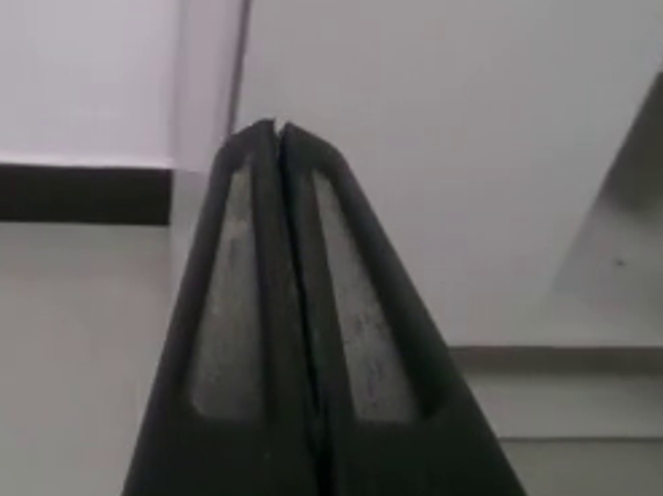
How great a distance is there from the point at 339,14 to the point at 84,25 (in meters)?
0.367

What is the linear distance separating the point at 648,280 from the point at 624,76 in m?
0.312

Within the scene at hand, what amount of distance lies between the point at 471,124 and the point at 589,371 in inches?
16.82

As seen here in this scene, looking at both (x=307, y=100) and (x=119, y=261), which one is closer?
(x=307, y=100)

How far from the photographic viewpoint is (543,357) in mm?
913

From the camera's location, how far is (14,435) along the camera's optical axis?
2.426ft

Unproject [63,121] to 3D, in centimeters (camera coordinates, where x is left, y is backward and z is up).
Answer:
(26.9, -83.8, 12.6)

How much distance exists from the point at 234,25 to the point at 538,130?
0.222 m

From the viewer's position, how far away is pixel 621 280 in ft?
2.739

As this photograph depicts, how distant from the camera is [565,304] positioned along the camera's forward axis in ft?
2.624

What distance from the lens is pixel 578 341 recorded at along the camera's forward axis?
2.545 ft

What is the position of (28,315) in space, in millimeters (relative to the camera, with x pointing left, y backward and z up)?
(297, -825, -66)

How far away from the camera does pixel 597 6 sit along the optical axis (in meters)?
0.537

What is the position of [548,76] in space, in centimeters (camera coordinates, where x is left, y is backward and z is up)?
(-13.3, -56.6, 10.9)

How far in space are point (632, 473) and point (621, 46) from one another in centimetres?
47.0

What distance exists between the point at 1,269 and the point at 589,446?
0.598m

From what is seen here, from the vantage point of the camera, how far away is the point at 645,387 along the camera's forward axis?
92.8 centimetres

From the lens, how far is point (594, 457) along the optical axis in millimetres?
882

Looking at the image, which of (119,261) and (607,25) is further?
(119,261)

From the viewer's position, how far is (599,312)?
80.2 centimetres

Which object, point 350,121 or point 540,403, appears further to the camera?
point 540,403
